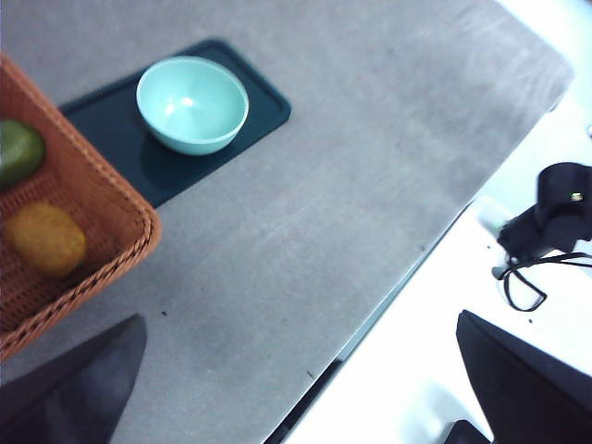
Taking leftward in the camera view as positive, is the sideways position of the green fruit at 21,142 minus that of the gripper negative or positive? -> positive
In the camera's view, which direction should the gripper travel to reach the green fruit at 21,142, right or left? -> left
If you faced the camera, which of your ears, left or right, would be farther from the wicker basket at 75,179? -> left
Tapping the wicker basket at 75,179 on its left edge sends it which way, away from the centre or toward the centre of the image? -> toward the centre
